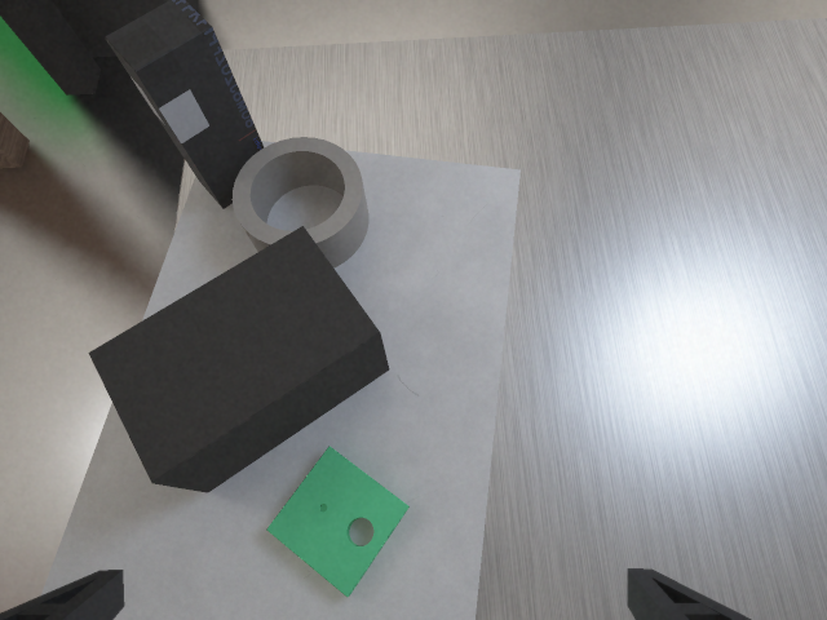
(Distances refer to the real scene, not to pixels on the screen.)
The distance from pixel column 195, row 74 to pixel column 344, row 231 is 6 in.
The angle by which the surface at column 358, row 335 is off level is 1°.
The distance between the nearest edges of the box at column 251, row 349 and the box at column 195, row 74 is 4 in.
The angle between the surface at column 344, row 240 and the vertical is 0°.
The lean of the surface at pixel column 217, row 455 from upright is 0°.
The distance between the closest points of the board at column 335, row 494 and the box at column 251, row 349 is 1 in.
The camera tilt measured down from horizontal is 68°.
